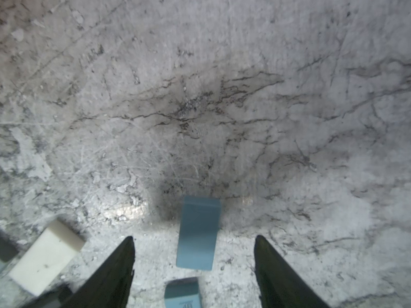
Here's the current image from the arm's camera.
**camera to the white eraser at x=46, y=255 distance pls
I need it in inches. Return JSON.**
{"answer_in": 4.2}

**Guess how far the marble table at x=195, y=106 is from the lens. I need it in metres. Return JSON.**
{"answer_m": 0.108}

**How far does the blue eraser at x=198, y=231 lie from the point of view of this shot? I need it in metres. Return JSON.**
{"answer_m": 0.112}

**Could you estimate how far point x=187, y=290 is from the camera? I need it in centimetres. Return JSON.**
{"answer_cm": 12.5}

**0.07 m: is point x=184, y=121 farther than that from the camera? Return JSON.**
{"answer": true}

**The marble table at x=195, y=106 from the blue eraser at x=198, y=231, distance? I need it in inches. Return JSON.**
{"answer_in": 2.9}

